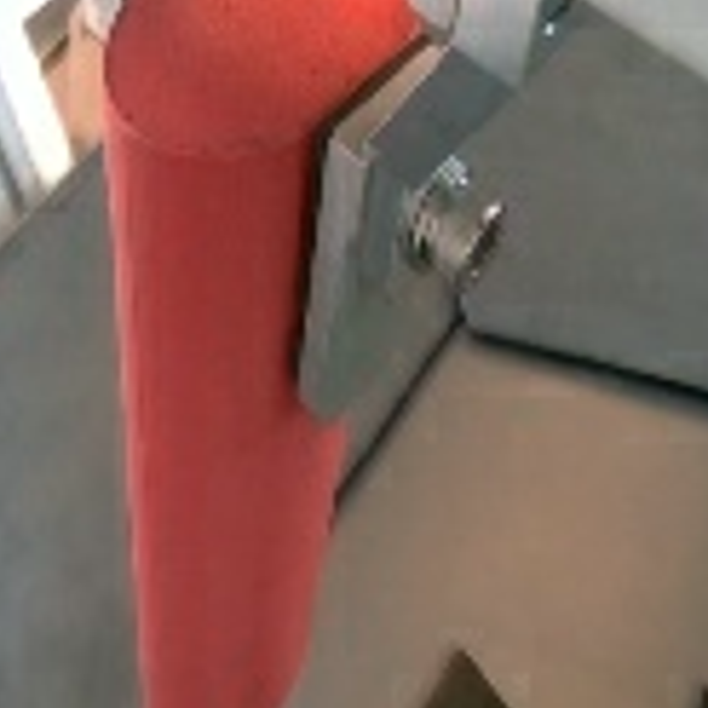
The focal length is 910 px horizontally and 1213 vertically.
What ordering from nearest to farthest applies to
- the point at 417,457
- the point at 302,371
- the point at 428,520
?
the point at 302,371
the point at 428,520
the point at 417,457

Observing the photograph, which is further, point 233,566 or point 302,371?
point 233,566

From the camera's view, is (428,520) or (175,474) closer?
(175,474)

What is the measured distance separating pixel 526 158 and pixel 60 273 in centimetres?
27.0

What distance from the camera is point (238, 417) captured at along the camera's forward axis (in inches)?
6.06

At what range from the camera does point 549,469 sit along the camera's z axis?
18.85 inches

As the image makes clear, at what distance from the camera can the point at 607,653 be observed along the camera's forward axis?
405 millimetres

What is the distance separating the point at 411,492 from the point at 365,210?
0.378 m

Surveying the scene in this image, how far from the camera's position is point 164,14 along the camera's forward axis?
136 millimetres

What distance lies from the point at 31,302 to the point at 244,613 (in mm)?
326

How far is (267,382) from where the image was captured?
15.1 centimetres

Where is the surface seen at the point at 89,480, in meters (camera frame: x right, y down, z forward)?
(-0.136, 0.049, 0.451)

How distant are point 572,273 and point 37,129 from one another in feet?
1.073

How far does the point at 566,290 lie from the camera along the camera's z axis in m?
0.524

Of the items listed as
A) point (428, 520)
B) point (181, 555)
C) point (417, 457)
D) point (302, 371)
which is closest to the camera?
point (302, 371)

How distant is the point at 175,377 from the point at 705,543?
339 millimetres

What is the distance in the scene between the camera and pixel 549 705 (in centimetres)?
39.5

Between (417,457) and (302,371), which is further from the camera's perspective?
(417,457)

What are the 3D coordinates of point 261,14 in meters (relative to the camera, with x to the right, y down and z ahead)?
(-0.014, -0.038, 0.139)

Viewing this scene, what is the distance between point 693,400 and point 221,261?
0.394 meters

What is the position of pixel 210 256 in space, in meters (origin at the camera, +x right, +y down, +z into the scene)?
(-0.021, -0.011, 0.133)

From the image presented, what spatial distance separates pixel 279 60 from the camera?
0.133 meters

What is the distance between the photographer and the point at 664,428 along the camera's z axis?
1.557 ft
